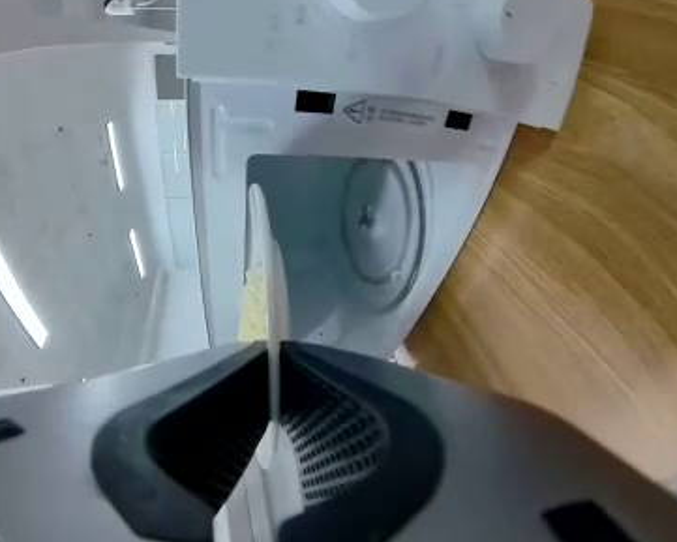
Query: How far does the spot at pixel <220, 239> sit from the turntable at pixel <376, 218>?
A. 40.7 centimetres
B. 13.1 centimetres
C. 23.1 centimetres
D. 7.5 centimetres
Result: C.
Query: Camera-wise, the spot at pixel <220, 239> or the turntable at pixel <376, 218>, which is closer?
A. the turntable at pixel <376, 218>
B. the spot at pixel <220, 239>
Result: B.
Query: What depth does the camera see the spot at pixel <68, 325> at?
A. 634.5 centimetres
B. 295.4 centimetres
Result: B.
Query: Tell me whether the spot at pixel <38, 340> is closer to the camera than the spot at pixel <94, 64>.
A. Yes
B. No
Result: A.
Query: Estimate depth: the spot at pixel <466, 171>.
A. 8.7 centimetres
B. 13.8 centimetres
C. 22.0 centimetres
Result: C.
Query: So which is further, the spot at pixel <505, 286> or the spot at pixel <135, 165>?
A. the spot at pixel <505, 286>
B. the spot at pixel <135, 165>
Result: B.
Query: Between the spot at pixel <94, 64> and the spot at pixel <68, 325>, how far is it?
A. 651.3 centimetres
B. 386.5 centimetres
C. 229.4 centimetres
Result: B.
